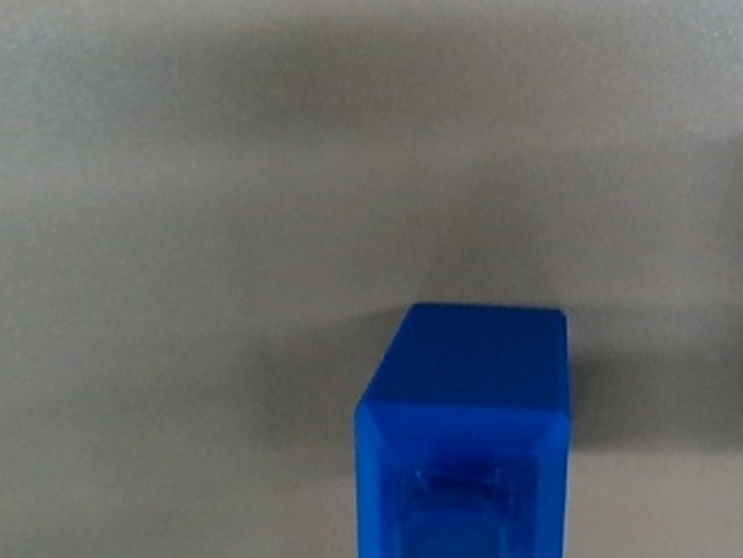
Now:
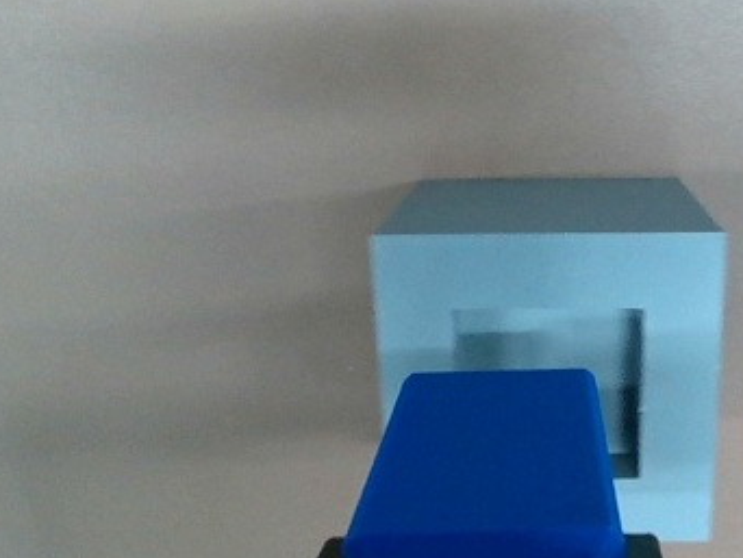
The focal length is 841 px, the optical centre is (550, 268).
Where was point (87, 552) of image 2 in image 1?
out of view
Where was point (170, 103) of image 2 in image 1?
[521, 16]
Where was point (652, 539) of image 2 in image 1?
on the gripper
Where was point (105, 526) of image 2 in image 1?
out of view
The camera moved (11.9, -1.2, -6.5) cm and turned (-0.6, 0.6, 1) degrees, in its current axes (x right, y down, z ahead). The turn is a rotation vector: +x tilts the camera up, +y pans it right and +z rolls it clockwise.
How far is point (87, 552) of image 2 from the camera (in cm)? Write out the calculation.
Same point in image 1: out of view, so can't triangulate
Depth ~ 33.1 cm
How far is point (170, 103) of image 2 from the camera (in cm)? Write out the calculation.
Same point in image 1: (521, 16)
Lens distortion: small
Without the rotation = (521, 16) rotated by (0.6, -0.6, -1) degrees = (508, 7)
Shift in x = 508 - 170 = 338 px
Pixels from centre = 508 - 550 = -42 px
Depth = (focal length * move right - pixels from centre * move ahead) / shift = (841 * 11.9 - (-42) * (-6.5)) / 338 = (10007.9 - 273) / 338 = 9734.9 / 338 = 28.8 cm
